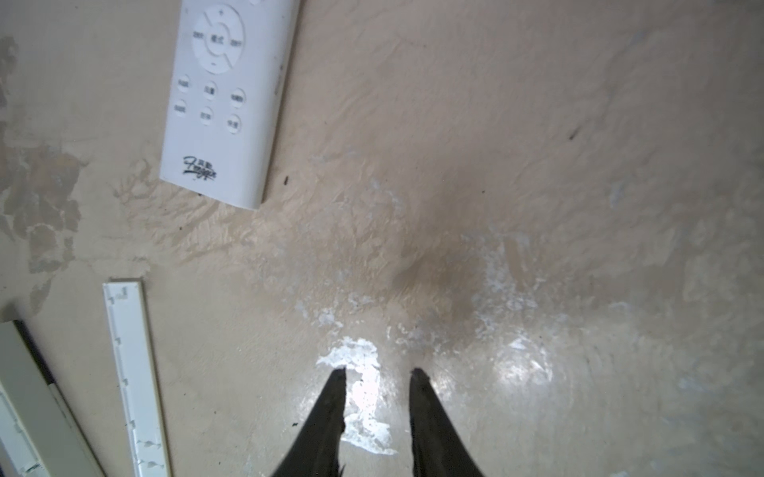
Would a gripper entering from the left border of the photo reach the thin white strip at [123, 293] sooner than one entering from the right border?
yes
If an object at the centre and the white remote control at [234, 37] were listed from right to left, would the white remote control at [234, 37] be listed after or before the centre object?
after
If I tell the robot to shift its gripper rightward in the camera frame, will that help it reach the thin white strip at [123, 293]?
no
